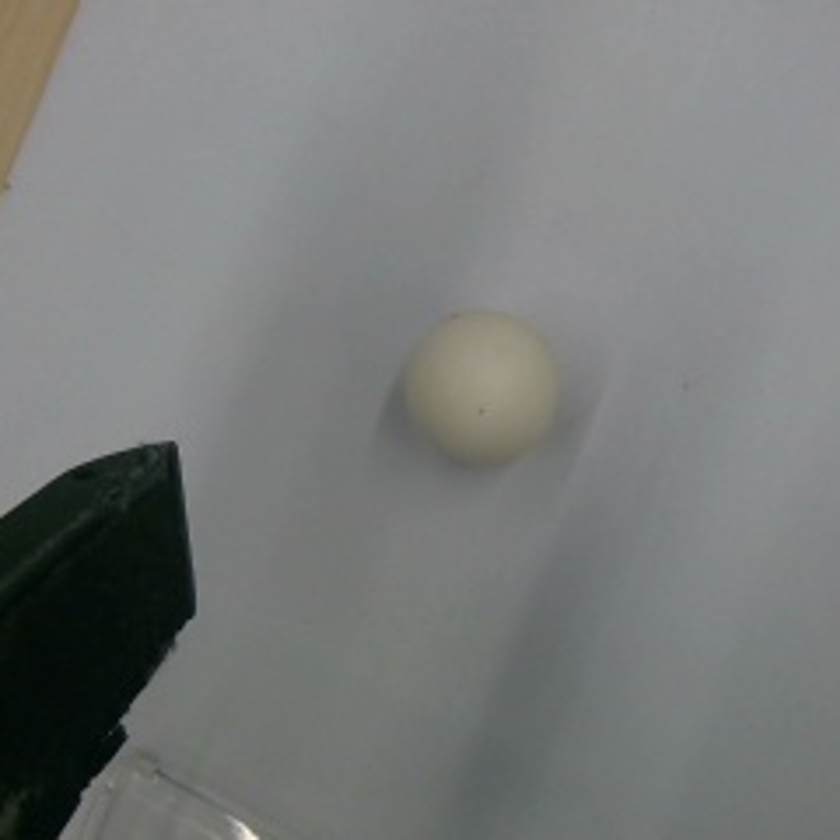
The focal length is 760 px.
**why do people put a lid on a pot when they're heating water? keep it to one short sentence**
a lid traps heat so the water boils faster.

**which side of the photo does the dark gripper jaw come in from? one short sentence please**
it comes in from the left side.

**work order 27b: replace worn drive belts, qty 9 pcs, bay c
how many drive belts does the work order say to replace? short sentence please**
it says to replace 9 pcs.

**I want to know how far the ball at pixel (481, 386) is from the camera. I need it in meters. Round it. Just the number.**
0.19

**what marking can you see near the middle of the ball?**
a tiny dark speck

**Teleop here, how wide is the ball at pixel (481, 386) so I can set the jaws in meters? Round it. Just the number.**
0.04

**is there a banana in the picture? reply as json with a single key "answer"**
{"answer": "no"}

